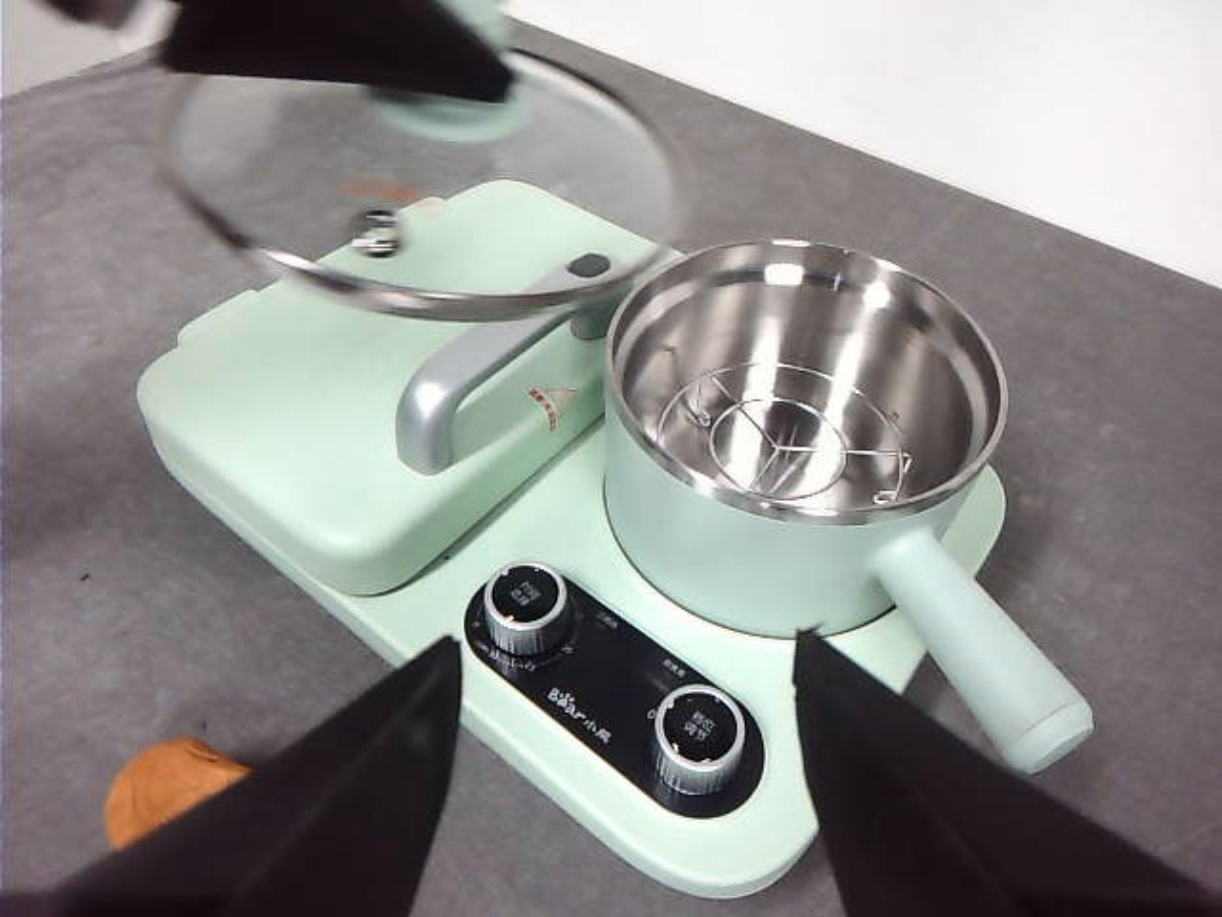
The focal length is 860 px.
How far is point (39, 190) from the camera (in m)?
0.64
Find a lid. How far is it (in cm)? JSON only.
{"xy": [333, 170], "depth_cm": 64.4}
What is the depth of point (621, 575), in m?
0.37
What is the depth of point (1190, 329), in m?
0.59
